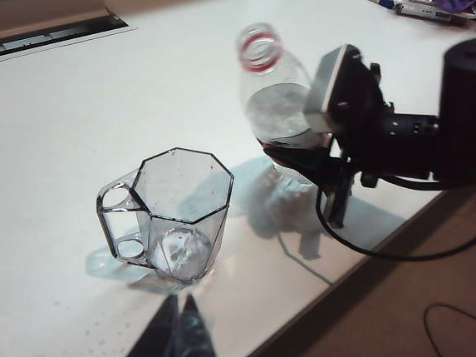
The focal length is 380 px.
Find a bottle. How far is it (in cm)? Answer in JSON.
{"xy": [275, 80], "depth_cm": 31.6}
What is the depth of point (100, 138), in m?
0.47
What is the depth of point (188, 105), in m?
0.54
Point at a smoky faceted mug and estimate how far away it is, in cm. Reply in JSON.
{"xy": [179, 190], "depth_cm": 33.3}
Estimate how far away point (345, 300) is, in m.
1.09
